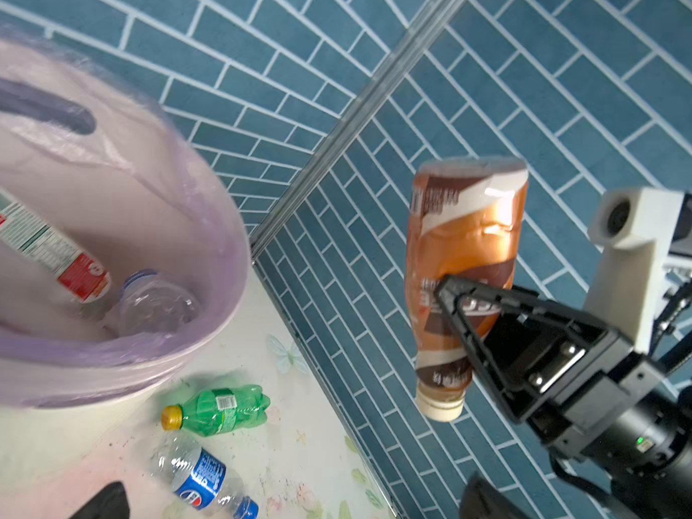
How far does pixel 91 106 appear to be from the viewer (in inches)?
10.89

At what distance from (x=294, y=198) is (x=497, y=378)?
635mm

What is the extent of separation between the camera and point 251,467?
0.48m

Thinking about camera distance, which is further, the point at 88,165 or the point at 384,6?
the point at 384,6

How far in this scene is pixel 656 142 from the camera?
52.0cm

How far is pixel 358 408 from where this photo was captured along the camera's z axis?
75.1cm

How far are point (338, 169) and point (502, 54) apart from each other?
312mm

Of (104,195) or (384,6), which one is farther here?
(384,6)

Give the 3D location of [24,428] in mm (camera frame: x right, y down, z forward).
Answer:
(-194, 94, 168)

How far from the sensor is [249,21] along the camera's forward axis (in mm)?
422

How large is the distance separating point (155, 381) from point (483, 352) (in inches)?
8.00

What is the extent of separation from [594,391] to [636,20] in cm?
54.8

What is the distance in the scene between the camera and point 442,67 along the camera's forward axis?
2.088ft

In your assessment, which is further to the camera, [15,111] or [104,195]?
[104,195]

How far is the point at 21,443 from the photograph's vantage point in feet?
0.60

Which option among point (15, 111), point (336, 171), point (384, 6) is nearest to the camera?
point (15, 111)

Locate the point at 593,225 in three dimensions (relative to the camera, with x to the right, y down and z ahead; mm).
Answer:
(152, -18, 245)

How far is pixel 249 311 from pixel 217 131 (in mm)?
333

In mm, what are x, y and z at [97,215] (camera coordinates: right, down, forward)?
(-268, -45, 333)

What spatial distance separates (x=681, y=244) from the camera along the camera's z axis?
196 millimetres

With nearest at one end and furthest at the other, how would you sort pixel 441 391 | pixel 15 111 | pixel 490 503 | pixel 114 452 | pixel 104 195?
pixel 490 503 → pixel 441 391 → pixel 15 111 → pixel 104 195 → pixel 114 452

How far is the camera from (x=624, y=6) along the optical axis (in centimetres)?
53.3

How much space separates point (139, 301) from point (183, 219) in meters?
0.10
